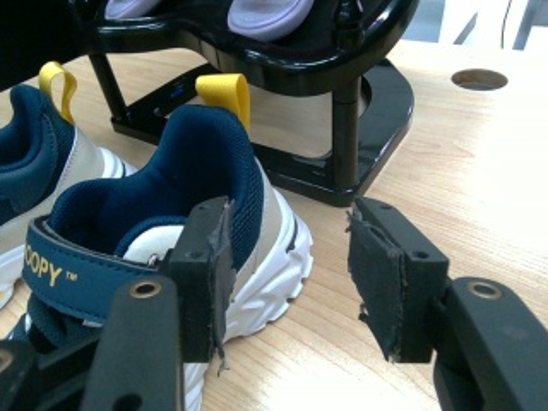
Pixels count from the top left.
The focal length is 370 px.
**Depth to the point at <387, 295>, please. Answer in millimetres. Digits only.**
80

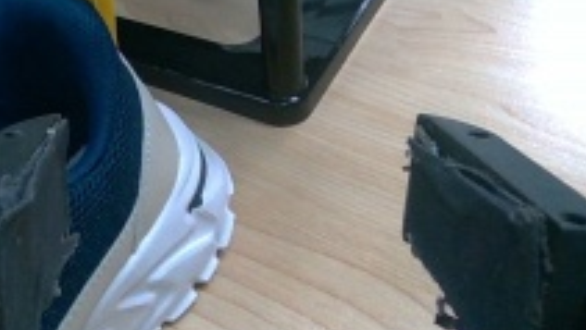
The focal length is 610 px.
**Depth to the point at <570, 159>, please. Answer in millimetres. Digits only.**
249

